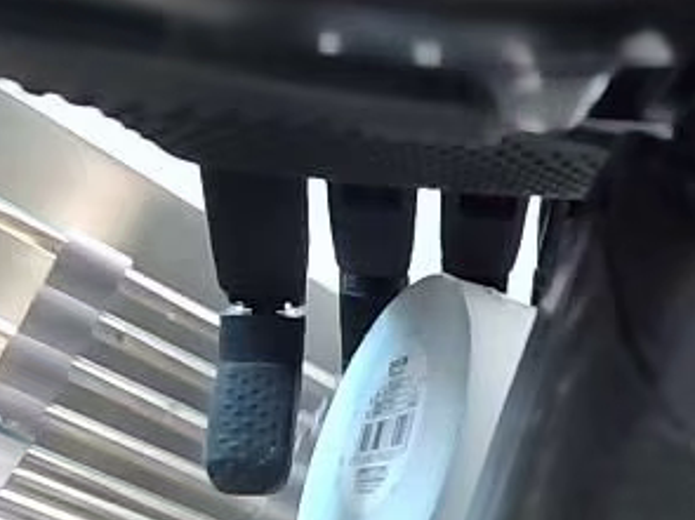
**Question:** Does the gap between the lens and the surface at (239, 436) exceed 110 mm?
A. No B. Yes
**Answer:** B

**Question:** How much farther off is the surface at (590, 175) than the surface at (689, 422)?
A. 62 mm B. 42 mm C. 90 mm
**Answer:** B

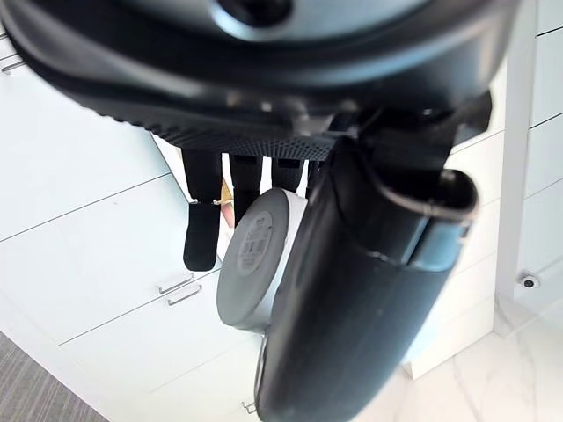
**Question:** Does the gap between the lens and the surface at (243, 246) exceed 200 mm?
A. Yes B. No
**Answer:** B

